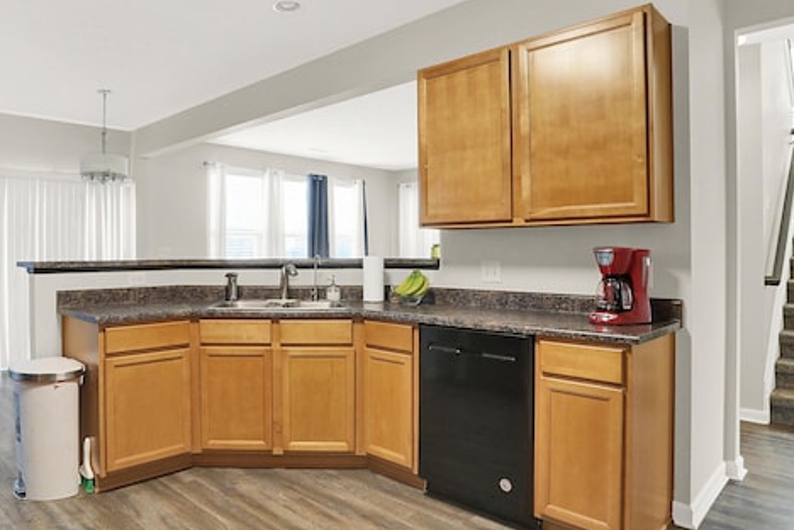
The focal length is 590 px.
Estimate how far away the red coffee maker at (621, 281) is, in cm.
243.0
